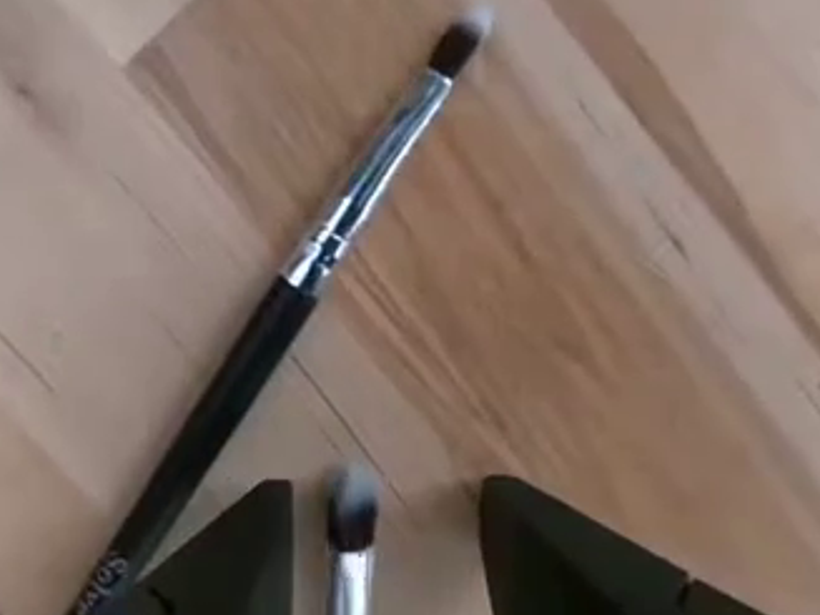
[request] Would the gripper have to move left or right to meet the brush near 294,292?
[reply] The lateral correction needed for the brush near 294,292 is to the left.
